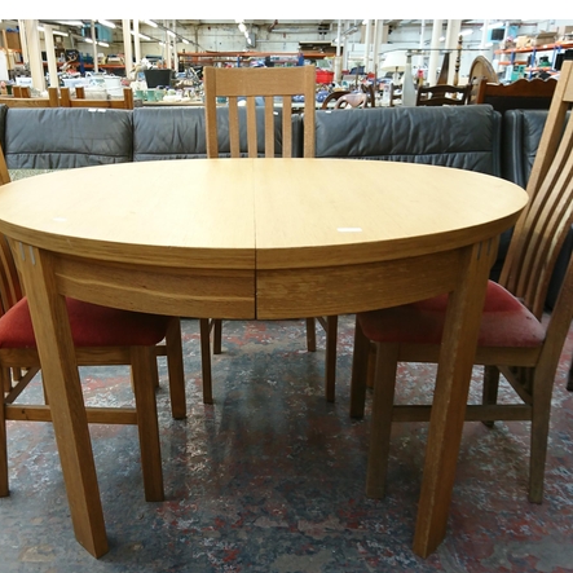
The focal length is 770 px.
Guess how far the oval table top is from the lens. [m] 1.50 m
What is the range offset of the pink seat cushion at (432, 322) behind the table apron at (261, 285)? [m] 0.42 m
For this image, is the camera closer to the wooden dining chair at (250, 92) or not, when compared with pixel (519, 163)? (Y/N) Y
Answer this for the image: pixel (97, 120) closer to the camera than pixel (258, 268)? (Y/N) N
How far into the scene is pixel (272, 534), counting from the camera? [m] 1.83 m
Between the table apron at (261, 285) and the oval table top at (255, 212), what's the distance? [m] 0.21 m
